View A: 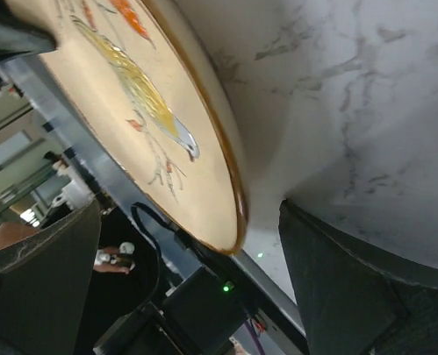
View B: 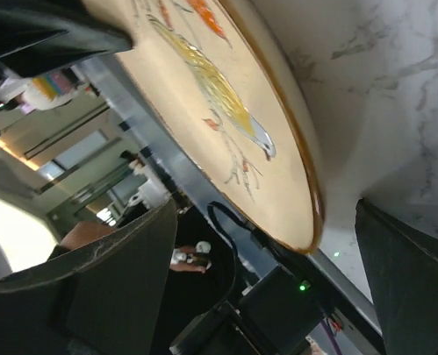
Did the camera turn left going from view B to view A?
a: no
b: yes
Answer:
a: no
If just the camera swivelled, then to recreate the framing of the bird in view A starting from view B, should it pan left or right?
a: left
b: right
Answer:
b: right
